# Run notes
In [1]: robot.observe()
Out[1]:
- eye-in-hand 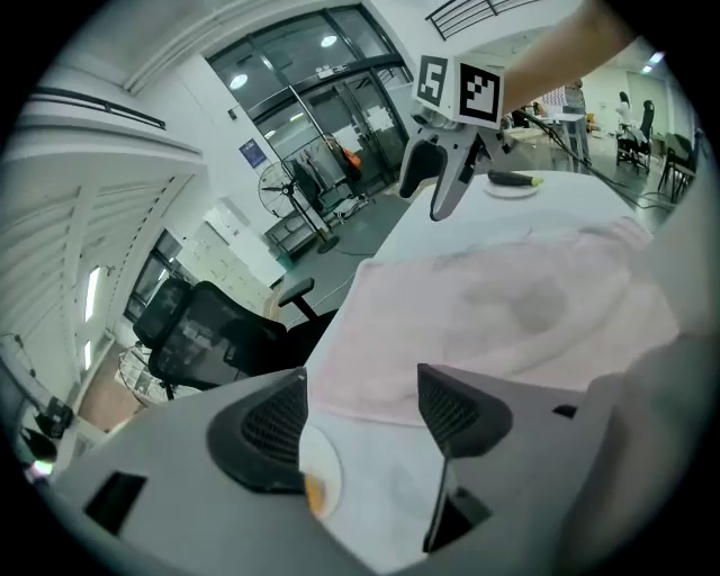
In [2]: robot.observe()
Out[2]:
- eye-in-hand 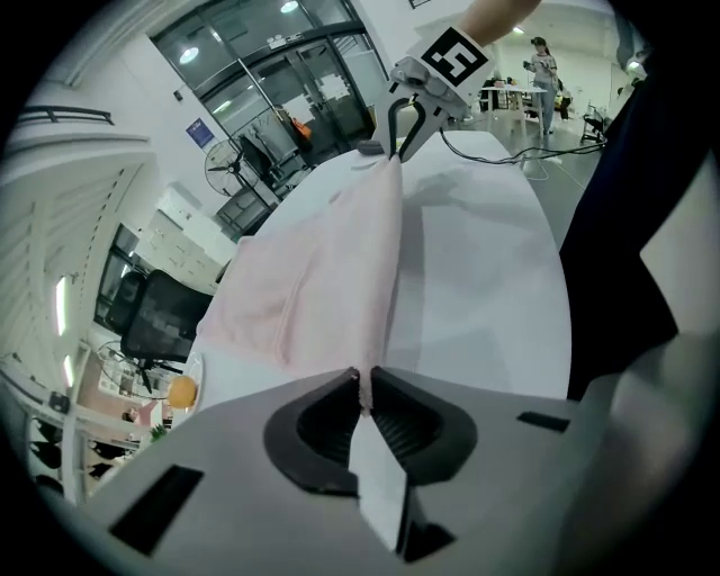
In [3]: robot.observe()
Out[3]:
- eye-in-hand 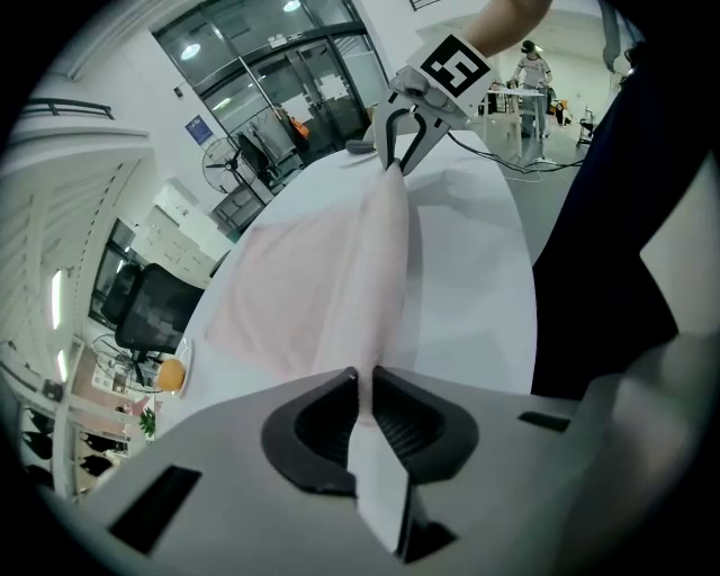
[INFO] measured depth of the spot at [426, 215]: 218 mm.
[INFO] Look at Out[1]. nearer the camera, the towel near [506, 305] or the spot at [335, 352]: The towel near [506, 305].
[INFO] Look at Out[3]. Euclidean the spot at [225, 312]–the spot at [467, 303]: 414 mm.
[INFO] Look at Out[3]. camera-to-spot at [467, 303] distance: 145 mm.
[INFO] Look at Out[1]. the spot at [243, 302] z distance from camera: 2856 mm.
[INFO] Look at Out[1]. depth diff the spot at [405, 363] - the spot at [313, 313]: -663 mm.
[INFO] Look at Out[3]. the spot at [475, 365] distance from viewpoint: 118 mm.
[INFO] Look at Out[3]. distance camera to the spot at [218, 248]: 2380 mm.
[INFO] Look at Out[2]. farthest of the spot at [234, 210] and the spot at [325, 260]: The spot at [234, 210].
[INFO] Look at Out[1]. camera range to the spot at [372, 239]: 2158 mm.
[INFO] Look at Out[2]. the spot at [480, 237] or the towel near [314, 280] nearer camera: The spot at [480, 237].
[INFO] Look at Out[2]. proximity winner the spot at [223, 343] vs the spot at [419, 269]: The spot at [419, 269].
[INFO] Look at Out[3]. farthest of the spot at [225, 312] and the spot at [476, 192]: The spot at [225, 312].
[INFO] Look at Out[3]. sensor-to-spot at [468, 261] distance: 164 mm.
